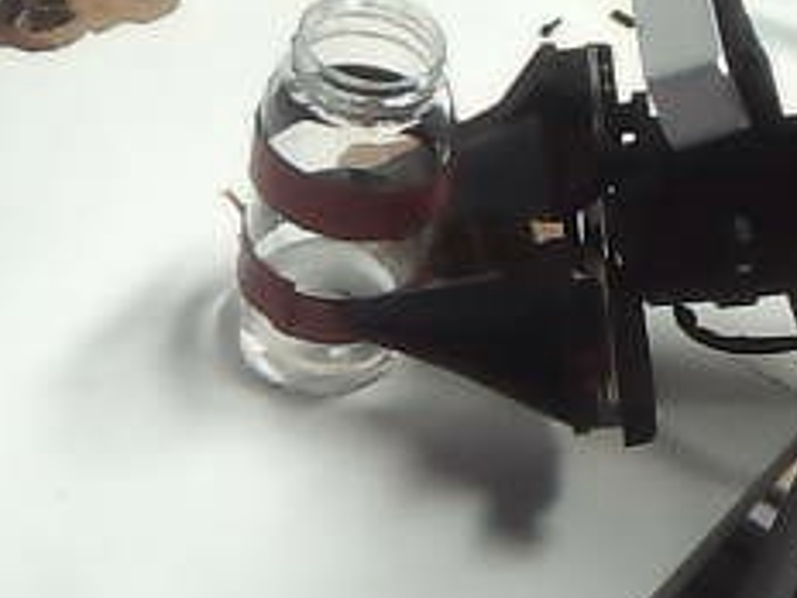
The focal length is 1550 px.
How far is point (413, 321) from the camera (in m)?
0.48
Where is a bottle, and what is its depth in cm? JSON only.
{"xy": [352, 156], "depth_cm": 44.9}
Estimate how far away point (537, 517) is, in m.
0.51
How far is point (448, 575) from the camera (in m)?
0.49
